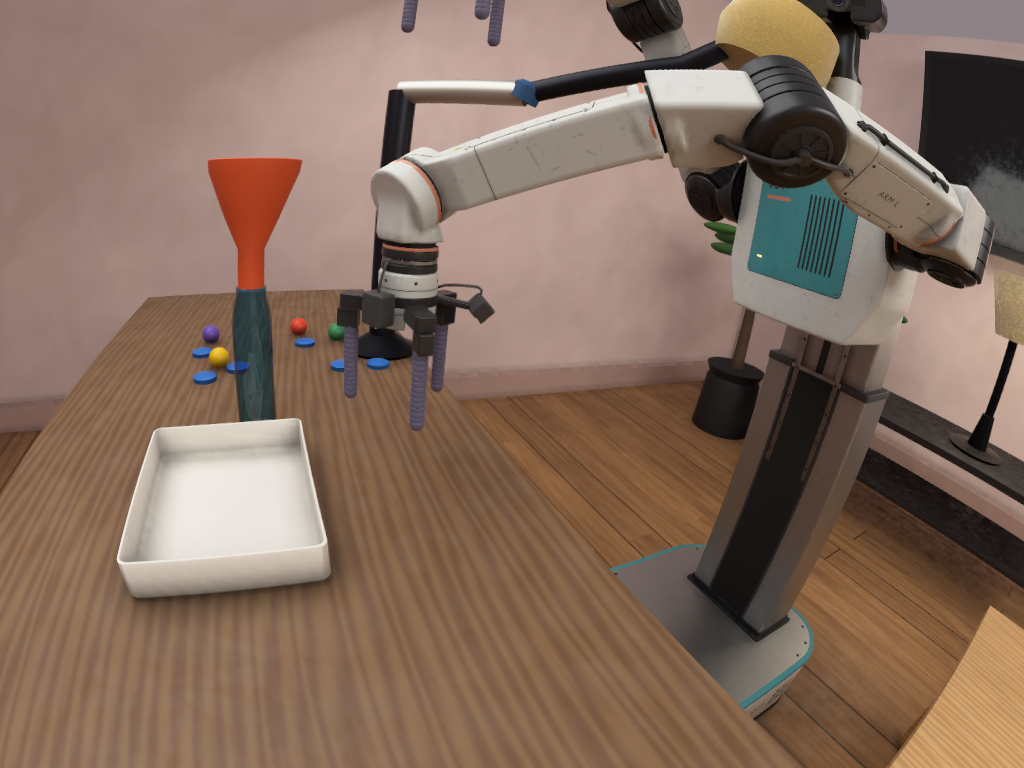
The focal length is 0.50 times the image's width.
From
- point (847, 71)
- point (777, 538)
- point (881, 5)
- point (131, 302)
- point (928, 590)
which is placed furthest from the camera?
point (131, 302)

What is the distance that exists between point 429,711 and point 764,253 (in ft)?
2.582

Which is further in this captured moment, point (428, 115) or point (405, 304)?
point (428, 115)

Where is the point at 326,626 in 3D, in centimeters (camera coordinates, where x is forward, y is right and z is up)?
(37.8, -15.7, -20.5)

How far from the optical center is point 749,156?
0.389m

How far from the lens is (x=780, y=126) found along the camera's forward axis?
35.5cm

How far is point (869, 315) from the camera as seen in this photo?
614mm

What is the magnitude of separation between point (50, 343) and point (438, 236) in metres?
2.330

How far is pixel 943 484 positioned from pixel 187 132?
422.0cm

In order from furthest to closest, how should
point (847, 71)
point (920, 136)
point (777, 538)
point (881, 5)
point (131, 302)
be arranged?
point (920, 136) → point (131, 302) → point (777, 538) → point (847, 71) → point (881, 5)

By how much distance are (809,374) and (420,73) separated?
2057 mm

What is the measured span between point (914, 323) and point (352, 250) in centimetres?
313.1

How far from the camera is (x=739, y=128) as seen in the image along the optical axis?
382 mm

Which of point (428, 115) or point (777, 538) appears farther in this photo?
point (428, 115)

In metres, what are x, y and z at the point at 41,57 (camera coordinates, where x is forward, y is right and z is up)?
(1.164, -2.000, 1.388)

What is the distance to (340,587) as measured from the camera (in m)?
0.424

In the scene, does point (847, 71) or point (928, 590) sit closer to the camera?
point (847, 71)

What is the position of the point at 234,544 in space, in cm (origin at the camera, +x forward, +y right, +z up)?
(44.1, -27.8, -16.1)

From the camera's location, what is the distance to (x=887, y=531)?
73.04 inches

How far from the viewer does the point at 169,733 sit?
24.2 cm

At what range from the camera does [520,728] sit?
0.313 m

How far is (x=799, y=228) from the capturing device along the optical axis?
678 millimetres

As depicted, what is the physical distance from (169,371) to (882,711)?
6.454ft
